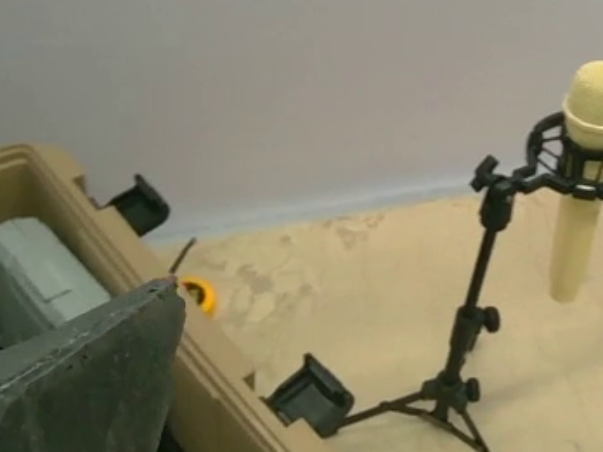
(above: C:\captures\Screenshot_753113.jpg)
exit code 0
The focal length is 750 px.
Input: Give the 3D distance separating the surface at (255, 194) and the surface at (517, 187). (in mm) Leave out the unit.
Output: 445
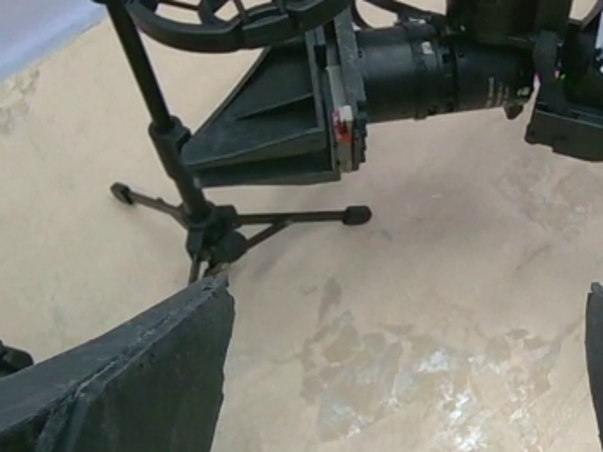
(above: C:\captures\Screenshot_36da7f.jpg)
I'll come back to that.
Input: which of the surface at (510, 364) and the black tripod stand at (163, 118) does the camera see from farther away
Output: surface at (510, 364)
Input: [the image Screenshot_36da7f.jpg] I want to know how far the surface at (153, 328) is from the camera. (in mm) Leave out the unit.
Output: 119
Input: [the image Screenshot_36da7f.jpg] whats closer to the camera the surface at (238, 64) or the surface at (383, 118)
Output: surface at (383, 118)
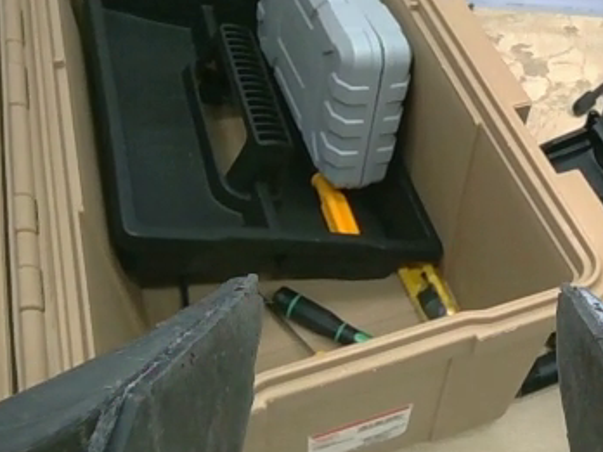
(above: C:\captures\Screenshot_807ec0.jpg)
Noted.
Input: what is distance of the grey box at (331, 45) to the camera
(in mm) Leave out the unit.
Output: 448
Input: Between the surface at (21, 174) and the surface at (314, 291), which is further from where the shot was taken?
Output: surface at (314, 291)
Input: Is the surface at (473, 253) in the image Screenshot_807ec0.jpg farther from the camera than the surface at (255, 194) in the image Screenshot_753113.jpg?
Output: No
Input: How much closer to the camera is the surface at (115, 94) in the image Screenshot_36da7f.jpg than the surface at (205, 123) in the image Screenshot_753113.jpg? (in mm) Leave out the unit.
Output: 130
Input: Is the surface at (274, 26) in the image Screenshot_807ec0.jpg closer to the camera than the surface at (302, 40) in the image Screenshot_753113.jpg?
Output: Yes
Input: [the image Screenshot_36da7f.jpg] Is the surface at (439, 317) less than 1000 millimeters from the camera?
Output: Yes
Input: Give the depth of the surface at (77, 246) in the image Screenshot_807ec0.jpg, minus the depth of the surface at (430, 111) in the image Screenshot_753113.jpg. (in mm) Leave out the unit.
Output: -543
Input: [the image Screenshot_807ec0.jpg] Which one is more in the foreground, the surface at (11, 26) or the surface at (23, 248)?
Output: surface at (23, 248)
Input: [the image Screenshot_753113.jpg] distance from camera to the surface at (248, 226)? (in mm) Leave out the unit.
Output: 890
